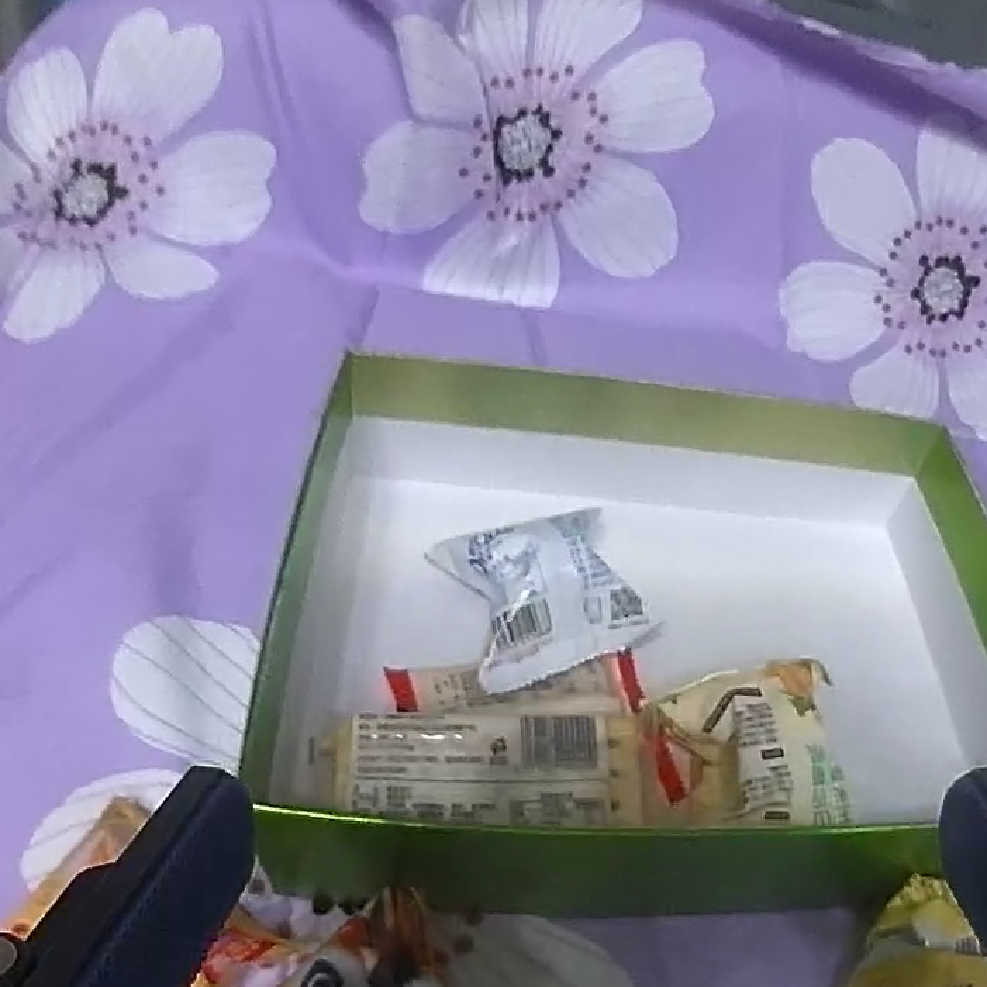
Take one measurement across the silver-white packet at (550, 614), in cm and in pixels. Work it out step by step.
Physical span ≈ 5.7 cm
Opposite edges: (517, 523), (571, 669)
Apparent span = √((571 - 517)² + (669 - 523)²) = 156 px
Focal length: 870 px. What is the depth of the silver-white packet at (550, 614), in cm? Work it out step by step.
Distance from the camera = focal length × physical span / apparent span = 870 × 5.7 / 156 = 31.8 cm
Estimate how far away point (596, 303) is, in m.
0.550
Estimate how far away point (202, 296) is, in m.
0.455
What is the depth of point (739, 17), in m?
0.473
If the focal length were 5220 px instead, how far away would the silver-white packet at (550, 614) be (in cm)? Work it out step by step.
Distance from the camera = focal length × physical span / apparent span = 5220 × 5.7 / 156 = 190.7 cm
